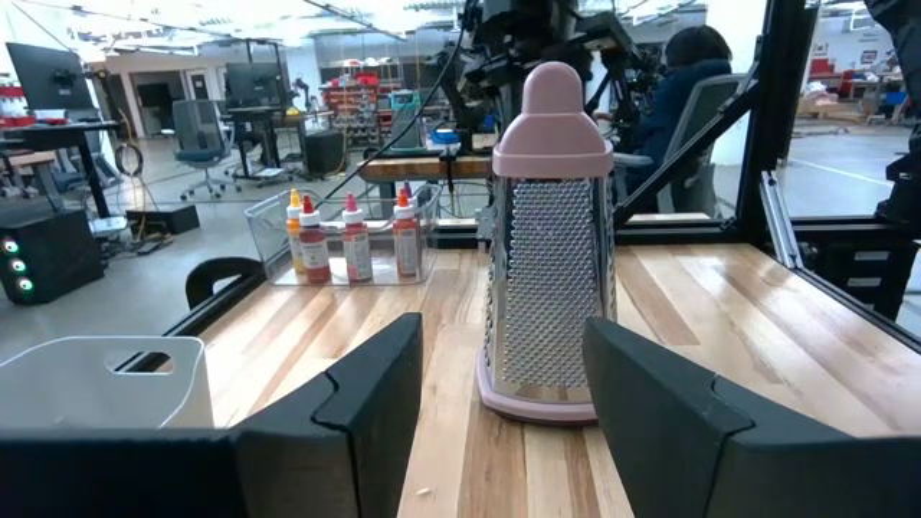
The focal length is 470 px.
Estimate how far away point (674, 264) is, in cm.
76.6
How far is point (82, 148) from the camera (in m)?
3.388
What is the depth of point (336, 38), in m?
4.664
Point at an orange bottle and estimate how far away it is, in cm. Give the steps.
Location: (407, 223)
Edges: (403, 190), (409, 275)
Span in the image = sqrt((409 - 403)^2 + (275 - 190)^2) = 85 px
Real span: about 13.2 cm
Depth = focal length * real span / span in the image = 470 * 13.2 / 85 = 73.0 cm
